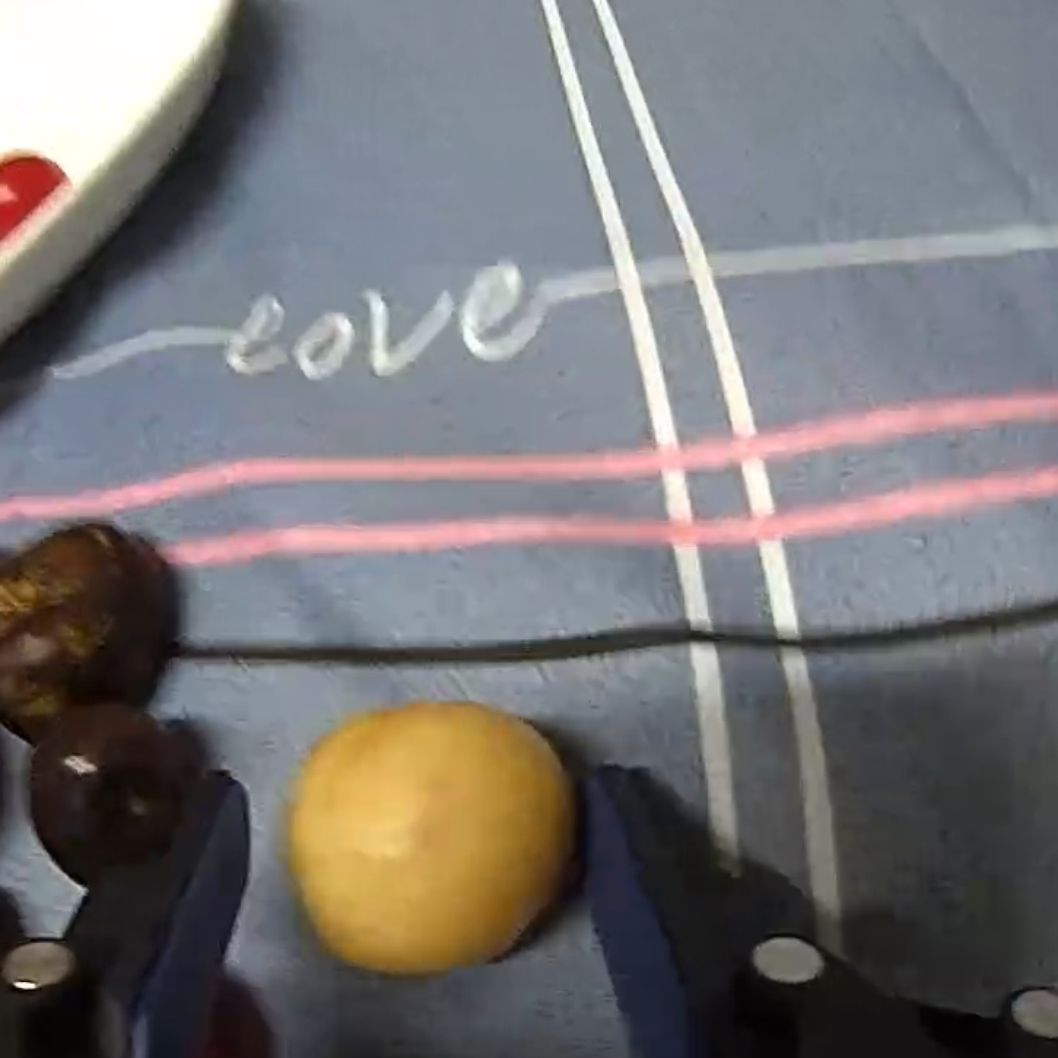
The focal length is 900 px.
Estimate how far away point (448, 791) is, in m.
0.105
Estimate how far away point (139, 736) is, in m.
0.133
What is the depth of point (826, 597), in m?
0.123
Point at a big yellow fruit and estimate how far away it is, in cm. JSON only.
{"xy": [428, 838], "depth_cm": 10.3}
